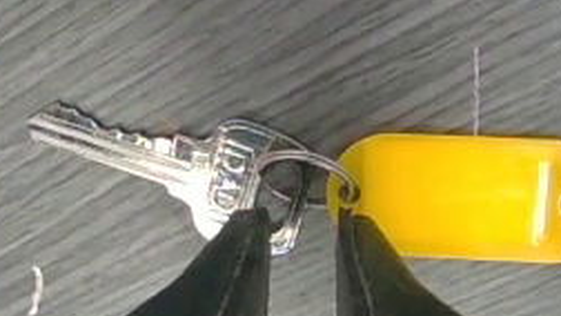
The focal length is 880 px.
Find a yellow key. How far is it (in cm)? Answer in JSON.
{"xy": [450, 196], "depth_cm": 14.9}
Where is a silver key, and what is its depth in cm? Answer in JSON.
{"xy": [214, 174], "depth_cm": 15.7}
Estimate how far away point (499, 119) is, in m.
0.147
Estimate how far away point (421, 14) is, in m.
0.143
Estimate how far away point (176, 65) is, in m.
0.153
